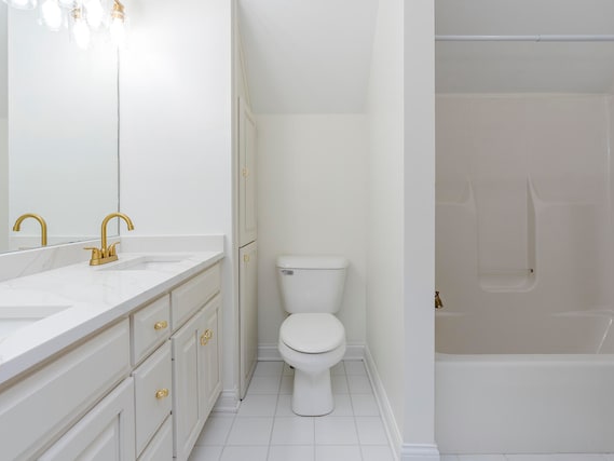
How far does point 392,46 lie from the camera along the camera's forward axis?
154 centimetres

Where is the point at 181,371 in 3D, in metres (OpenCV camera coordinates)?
(-0.43, 0.49, 1.19)

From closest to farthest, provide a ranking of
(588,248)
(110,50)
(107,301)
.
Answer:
(107,301), (110,50), (588,248)

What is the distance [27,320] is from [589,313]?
112 inches

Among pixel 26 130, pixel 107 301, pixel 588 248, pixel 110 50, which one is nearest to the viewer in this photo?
pixel 107 301

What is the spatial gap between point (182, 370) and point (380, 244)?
113cm

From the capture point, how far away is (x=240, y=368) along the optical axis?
72.1 inches

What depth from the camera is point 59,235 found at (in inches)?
54.4

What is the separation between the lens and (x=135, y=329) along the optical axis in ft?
2.95

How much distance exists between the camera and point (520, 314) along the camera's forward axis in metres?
2.23

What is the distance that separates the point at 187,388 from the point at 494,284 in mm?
1988

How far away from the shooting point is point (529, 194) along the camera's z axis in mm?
2277

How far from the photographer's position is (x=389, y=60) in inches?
63.3

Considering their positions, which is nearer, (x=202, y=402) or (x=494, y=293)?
(x=202, y=402)

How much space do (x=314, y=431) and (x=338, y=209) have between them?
135cm

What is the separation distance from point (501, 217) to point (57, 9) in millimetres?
2604

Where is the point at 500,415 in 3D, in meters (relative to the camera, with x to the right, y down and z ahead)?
(0.80, 0.76, 1.41)

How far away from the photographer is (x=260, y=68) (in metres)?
2.11

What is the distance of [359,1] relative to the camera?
188 cm

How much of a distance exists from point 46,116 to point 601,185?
308 centimetres

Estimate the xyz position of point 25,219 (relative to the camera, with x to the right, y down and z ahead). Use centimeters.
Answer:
(-98, -4, 120)

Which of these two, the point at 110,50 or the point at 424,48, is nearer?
the point at 424,48
